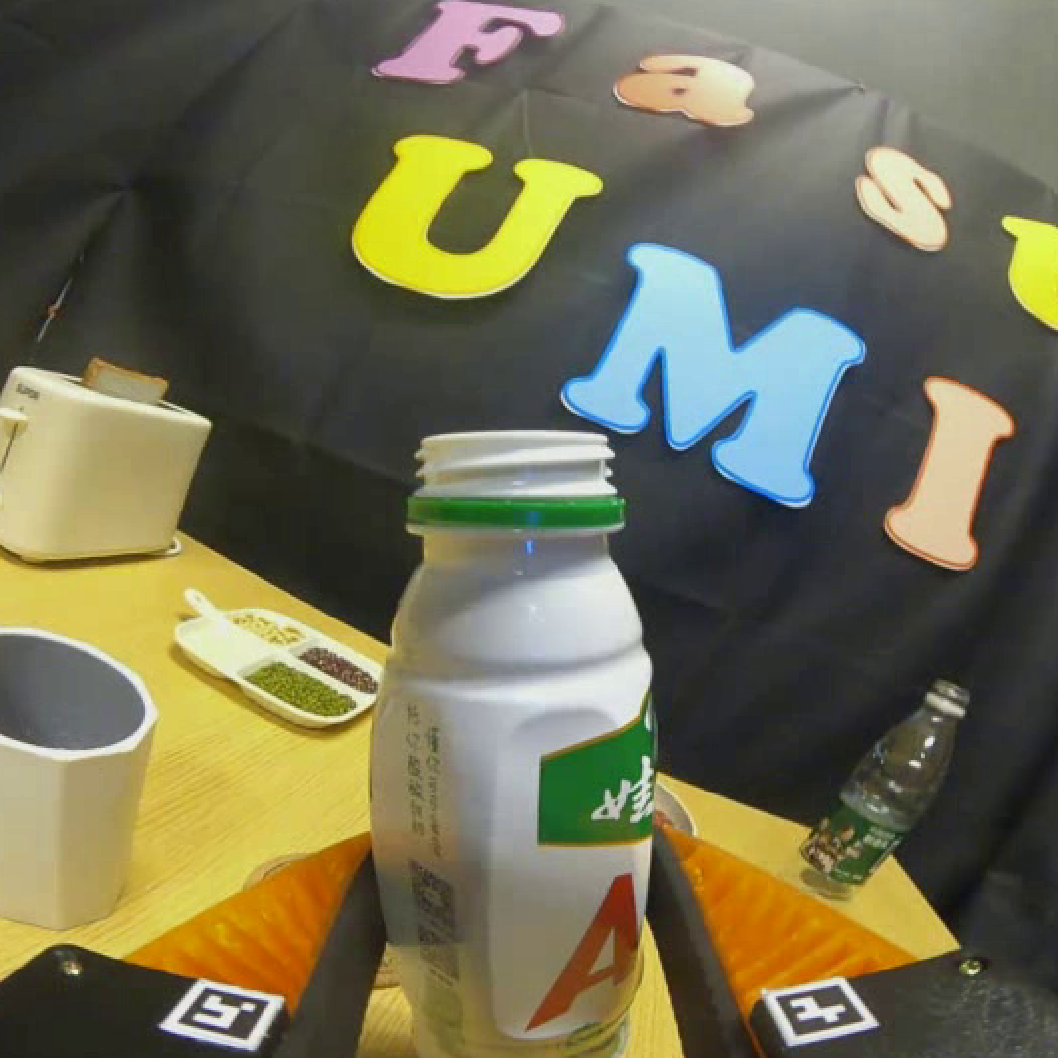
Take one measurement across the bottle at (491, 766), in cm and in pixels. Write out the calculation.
Real span ~ 4.7 cm
Endpoints: (370, 766), (653, 766)
Apparent span = 653 - 370 = 283 px
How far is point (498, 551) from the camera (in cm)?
9.6
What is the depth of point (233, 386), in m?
0.753
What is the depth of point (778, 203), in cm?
66.8
